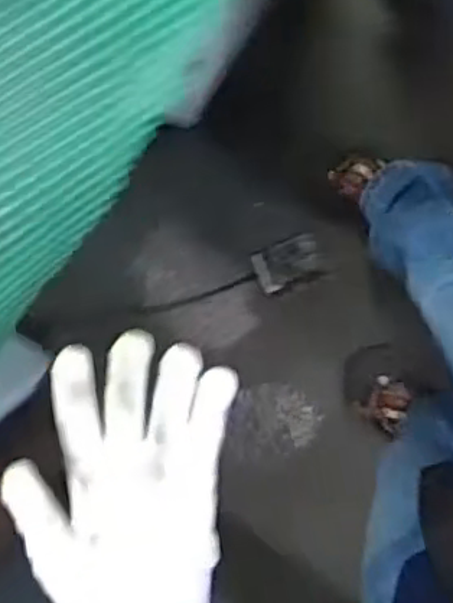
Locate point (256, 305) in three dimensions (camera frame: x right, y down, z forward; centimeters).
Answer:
(5.0, 0.5, 145.4)

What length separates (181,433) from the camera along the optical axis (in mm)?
535

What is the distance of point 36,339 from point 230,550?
479mm

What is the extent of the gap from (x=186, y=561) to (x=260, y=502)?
997mm

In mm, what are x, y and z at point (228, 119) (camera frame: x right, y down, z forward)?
(3, -296, 1364)

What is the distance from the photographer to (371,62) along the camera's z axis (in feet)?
4.391

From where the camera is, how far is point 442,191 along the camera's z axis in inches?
50.74

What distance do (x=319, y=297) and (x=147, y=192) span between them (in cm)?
33.5

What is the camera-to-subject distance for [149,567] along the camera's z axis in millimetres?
498

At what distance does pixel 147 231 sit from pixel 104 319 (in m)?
0.163

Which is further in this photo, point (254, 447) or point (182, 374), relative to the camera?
point (254, 447)

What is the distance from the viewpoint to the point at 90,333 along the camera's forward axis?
142.4 cm

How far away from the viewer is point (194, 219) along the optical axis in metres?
1.412

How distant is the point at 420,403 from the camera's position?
1.359m

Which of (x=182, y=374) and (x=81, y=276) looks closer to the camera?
(x=182, y=374)

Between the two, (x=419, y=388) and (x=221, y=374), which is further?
(x=419, y=388)

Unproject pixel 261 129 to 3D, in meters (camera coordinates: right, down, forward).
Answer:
(0.058, -0.281, 1.369)

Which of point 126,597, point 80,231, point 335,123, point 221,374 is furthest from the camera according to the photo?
point 335,123

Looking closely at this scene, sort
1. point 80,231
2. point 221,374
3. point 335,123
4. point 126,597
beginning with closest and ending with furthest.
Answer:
point 126,597, point 221,374, point 80,231, point 335,123

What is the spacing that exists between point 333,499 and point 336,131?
609 mm

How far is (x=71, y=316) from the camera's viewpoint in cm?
140.5

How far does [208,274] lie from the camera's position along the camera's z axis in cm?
143.9

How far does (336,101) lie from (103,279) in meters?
0.481
